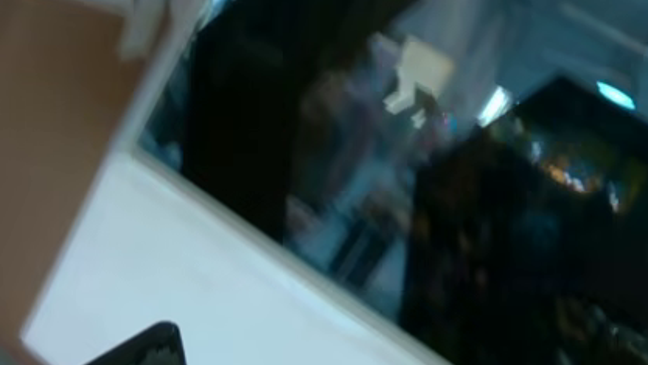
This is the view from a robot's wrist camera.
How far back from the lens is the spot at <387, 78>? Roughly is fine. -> 71 centimeters.
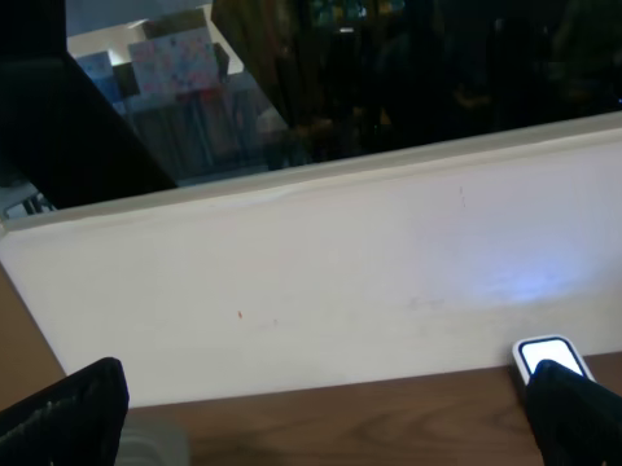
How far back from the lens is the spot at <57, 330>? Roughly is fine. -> 71 centimeters.
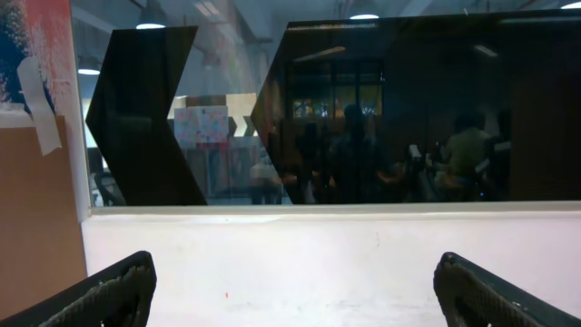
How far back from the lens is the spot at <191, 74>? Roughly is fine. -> 69 centimeters.
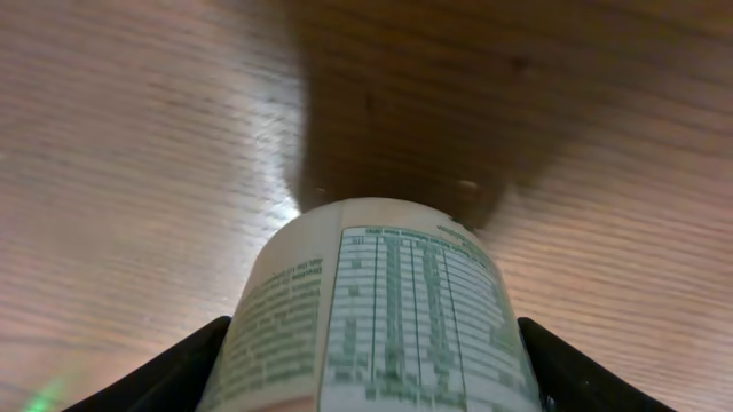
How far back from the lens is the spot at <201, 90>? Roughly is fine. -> 10 centimeters.
